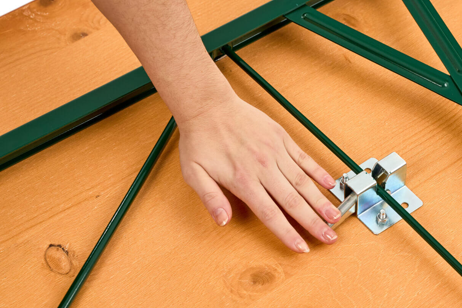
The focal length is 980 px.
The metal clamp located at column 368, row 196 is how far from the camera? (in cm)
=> 87.1 centimeters
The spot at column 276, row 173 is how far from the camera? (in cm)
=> 87.6 centimeters
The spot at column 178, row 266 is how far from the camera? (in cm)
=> 85.2 centimeters
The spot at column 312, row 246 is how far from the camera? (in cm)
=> 87.0 centimeters
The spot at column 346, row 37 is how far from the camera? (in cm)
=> 97.1 centimeters
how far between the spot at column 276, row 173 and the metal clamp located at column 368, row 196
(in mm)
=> 85 millimeters
